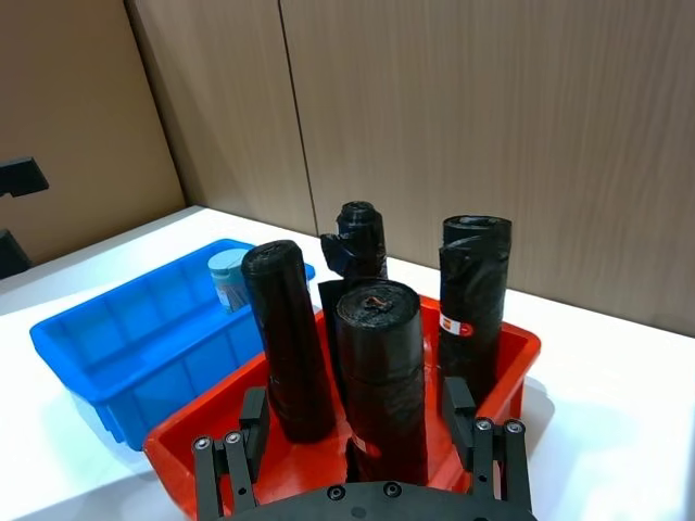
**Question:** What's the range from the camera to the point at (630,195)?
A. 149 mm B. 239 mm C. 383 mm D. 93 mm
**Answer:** C

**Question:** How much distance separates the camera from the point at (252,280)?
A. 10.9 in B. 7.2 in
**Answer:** A

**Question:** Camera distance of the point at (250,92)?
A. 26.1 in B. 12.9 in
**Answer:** A

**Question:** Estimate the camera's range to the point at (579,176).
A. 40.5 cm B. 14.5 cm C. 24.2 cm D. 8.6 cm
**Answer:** A

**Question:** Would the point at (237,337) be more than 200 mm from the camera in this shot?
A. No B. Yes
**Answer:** B

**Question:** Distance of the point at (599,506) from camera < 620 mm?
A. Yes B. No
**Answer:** A

